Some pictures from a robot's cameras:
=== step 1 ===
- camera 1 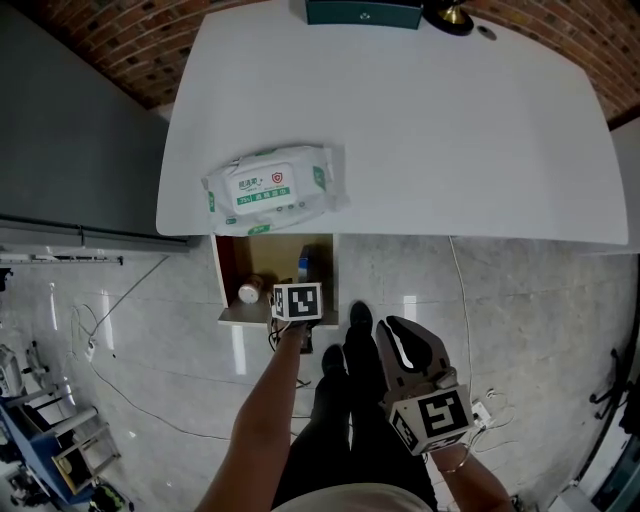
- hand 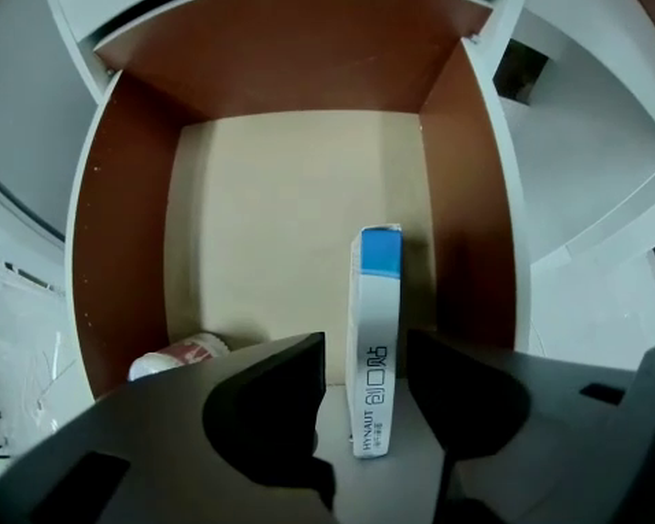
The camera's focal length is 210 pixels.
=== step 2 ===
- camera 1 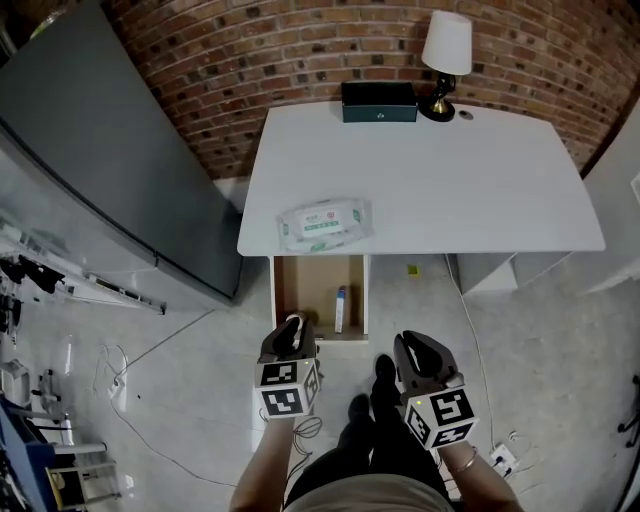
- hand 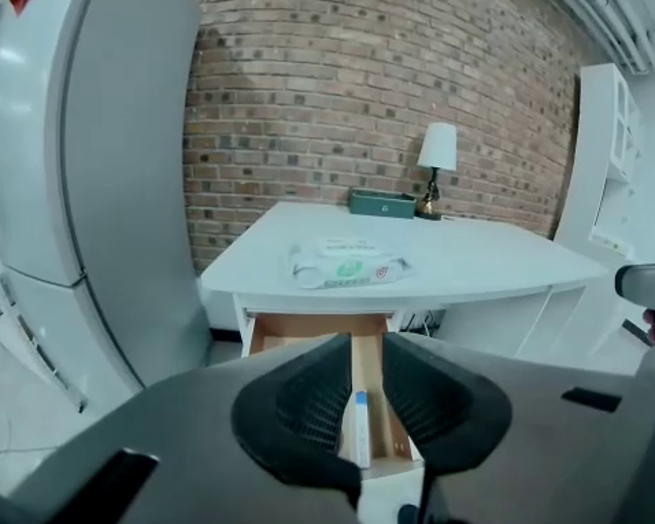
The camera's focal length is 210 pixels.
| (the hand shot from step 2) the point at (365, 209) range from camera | 73.1 cm |
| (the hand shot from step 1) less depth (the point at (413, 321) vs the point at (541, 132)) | The point at (413, 321) |
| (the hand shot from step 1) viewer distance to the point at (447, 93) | 10.3 cm |
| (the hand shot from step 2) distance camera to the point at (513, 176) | 81.9 cm |
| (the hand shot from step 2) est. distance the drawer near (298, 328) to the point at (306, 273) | 26.1 cm |
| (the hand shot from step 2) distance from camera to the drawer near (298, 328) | 50.5 cm |
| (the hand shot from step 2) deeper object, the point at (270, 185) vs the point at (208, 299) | The point at (208, 299) |
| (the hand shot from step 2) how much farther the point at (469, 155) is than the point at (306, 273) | 48.5 cm |
